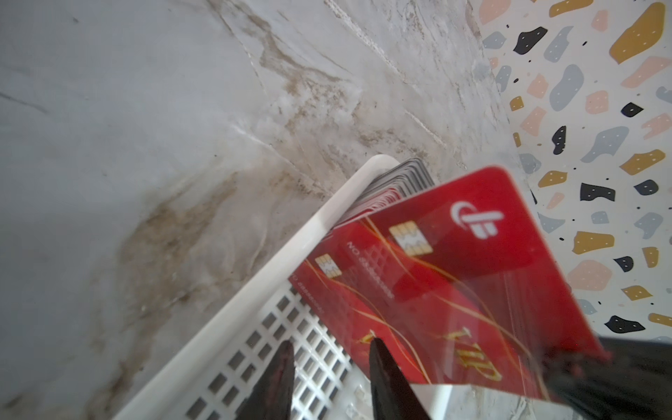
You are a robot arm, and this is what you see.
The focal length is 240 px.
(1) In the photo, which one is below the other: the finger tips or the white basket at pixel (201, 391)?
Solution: In the photo, the white basket at pixel (201, 391) is below the finger tips.
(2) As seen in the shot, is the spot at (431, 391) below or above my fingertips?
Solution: In the shot, the spot at (431, 391) is below the fingertips.
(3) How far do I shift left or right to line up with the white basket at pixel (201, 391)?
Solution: It's 4.9 centimetres to the left.
